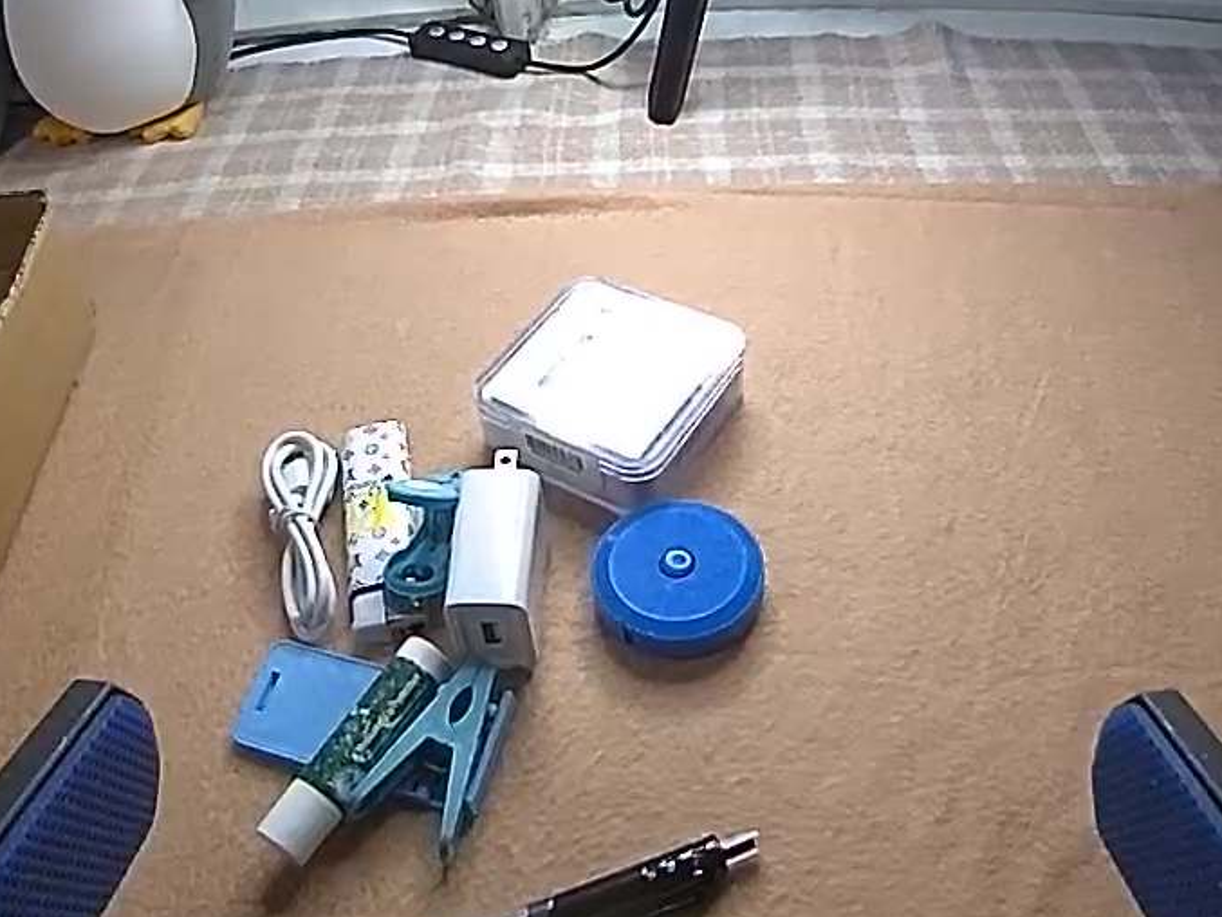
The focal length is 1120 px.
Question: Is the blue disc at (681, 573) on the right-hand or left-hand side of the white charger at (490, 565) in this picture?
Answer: right

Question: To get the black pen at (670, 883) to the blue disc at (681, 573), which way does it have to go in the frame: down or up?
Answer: up

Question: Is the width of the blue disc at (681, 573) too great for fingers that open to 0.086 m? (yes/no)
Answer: no

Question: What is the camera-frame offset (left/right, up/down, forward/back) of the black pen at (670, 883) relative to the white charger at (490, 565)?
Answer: 0.047 m to the right, 0.072 m down, 0.044 m back

